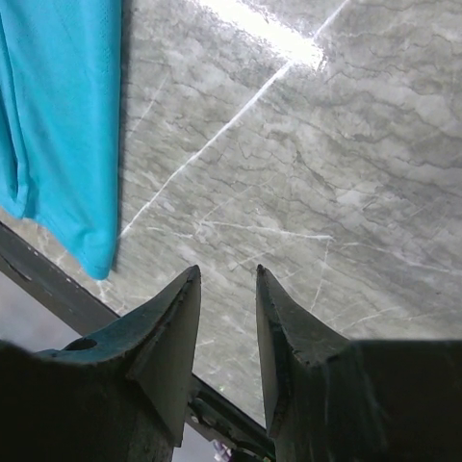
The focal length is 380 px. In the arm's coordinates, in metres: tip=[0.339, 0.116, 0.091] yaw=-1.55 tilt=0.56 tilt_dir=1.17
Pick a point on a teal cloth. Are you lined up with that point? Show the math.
Teal cloth: pixel (22, 72)
Going straight down, the gripper lands at: (304, 186)
Error right in the image ≈ -0.213 m
Error up in the image ≈ 0.032 m
Image right, in the arm's axes = (cos(yaw), sin(yaw)) = (cos(-1.55), sin(-1.55)) = (0.021, -1.000)
Image up, in the arm's axes = (-sin(yaw), cos(yaw)) = (1.000, 0.021)
Move = error right * image right + error up * image up = -0.213 * (0.021, -1.000) + 0.032 * (1.000, 0.021) = (0.028, 0.214) m
Target = tip + move = (0.339, 0.116) + (0.028, 0.214) = (0.367, 0.330) m
Distance to move = sqrt(0.028^2 + 0.214^2) = 0.216 m
Lined up (within 0.02 m)? 0.216 >= 0.02, so no
